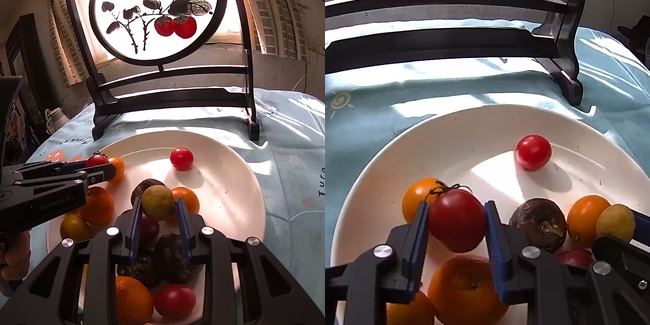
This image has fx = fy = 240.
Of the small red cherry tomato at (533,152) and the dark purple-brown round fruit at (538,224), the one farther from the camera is the small red cherry tomato.
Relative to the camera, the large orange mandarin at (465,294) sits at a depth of 10.4 cm.
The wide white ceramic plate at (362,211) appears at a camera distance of 13.4 cm.
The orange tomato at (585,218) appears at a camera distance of 14.9 cm.
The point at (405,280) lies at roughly 6.8 cm from the camera.
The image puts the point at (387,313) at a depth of 8.6 cm.
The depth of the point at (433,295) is 10.5 cm.
